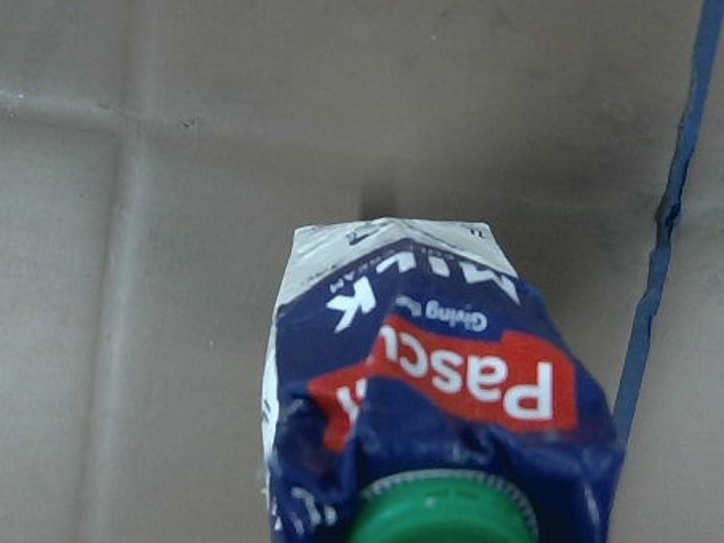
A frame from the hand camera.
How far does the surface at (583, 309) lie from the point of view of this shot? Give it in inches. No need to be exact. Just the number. 13
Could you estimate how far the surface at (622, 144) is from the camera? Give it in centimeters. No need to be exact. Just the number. 32
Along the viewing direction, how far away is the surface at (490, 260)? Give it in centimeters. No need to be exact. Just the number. 21
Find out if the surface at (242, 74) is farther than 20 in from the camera no
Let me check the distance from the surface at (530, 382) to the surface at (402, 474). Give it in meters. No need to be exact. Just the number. 0.03
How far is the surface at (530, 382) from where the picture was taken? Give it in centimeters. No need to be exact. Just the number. 13
